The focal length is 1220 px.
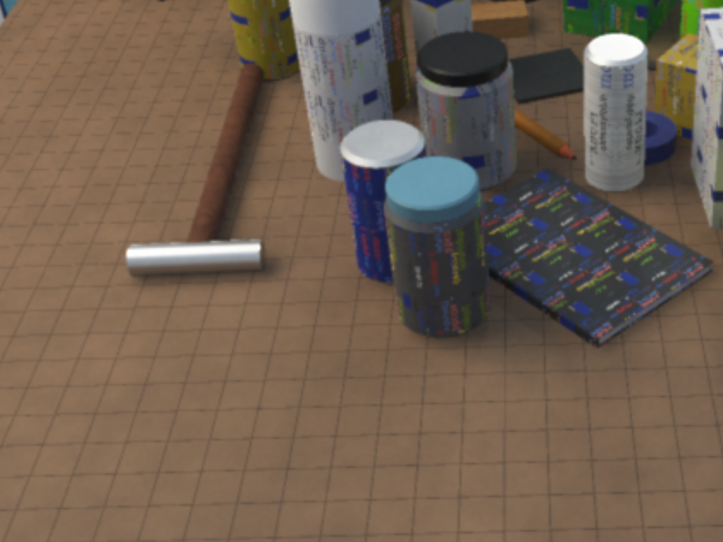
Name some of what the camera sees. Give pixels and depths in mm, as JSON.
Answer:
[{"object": "book", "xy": [584, 257], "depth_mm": 991}, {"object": "bottle", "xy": [334, 14], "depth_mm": 1031}, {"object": "marker", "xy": [543, 135], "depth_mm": 1138}, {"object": "can", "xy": [615, 112], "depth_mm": 1019}]

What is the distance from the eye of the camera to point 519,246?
39.83 inches

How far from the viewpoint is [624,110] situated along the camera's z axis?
1.018m

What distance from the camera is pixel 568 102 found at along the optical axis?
1205 millimetres

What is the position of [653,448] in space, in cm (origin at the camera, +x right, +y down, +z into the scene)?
(20.2, 12.3, 83.1)

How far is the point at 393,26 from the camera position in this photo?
3.824ft

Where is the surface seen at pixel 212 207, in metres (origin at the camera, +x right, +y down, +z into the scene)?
(-0.128, -0.055, 1.083)

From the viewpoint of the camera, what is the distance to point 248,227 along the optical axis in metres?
1.095

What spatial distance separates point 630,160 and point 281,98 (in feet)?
1.287

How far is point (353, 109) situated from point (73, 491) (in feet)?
1.352

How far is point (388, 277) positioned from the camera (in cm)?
99.9

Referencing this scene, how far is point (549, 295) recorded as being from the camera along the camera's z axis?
0.958m

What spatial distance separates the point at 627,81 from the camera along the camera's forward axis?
1.001 meters
